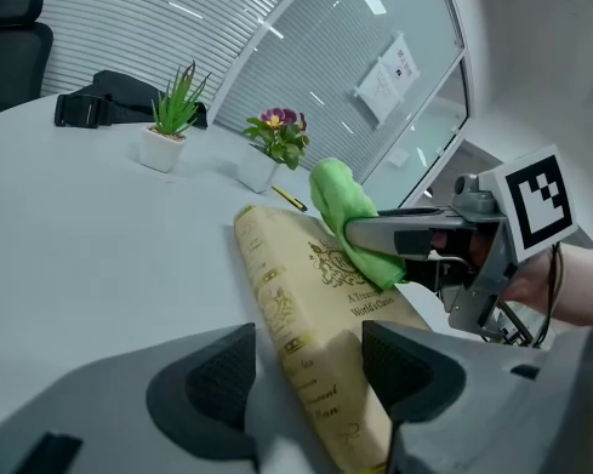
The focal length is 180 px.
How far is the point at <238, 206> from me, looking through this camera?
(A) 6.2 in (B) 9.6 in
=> (B)
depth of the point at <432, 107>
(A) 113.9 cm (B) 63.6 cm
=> (A)
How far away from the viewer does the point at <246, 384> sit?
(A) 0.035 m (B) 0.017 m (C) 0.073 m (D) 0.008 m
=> (C)
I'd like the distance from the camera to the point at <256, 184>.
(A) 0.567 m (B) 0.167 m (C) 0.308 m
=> (C)
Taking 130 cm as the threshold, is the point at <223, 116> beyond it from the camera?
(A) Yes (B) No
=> (B)
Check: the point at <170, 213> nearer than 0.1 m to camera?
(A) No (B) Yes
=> (A)
